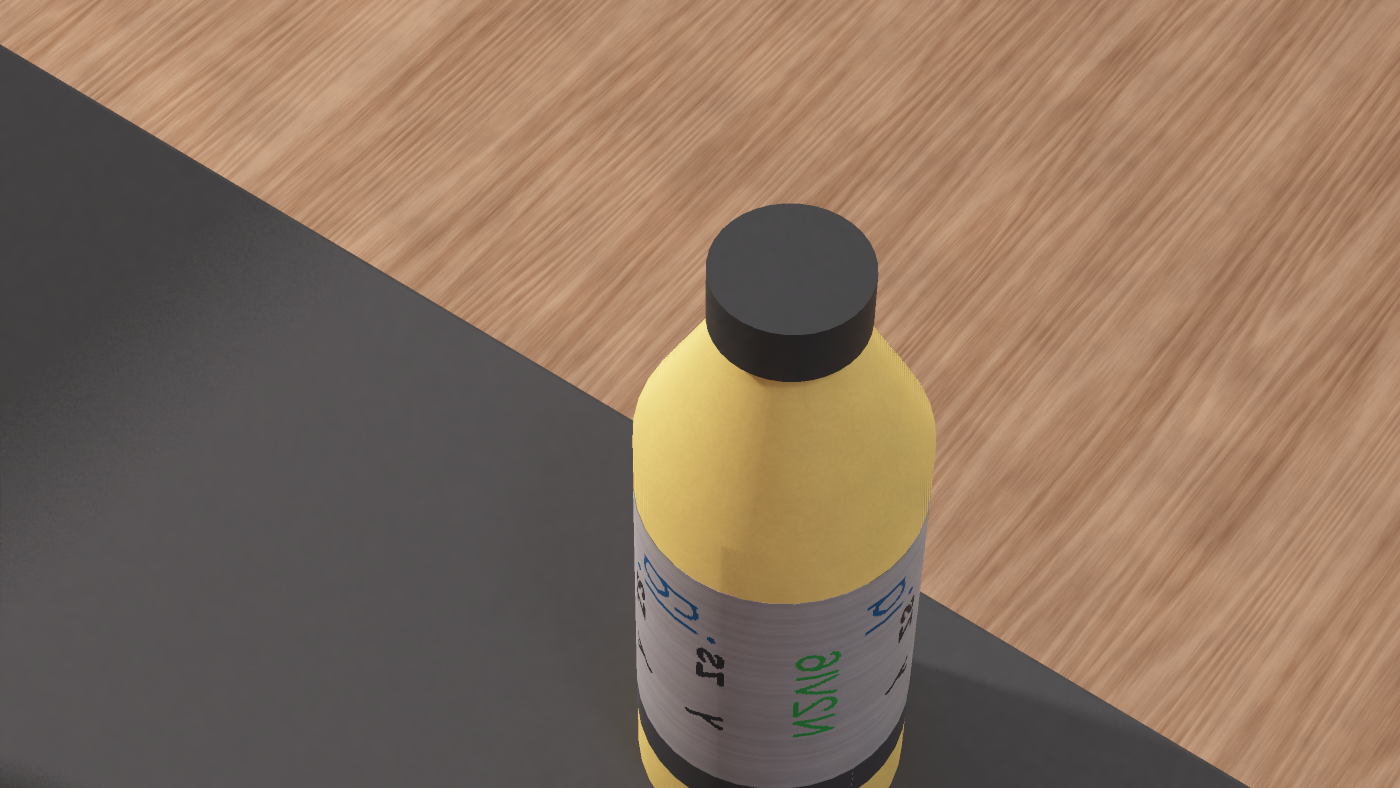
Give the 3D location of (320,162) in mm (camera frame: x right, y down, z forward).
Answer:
(-255, -155, 1988)

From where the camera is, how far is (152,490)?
674mm

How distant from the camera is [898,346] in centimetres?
189.3

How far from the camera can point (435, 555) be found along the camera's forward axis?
664 millimetres

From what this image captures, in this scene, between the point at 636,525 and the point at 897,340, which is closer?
the point at 636,525

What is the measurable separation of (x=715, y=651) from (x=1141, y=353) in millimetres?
1359

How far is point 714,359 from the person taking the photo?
0.53 metres

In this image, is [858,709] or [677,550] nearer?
[677,550]

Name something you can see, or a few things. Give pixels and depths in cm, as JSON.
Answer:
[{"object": "bottle", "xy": [780, 520], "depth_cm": 53.0}]

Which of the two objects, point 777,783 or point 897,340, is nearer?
point 777,783

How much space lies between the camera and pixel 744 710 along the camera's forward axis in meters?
0.58

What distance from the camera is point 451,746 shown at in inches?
24.93

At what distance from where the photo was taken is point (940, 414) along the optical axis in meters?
1.86

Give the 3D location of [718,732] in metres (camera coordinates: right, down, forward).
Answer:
(0.004, 0.067, 0.586)

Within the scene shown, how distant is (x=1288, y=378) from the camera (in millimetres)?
1879

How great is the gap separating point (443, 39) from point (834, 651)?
154.0 cm

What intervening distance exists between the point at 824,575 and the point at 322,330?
20.4cm

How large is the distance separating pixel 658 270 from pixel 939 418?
21.5 cm
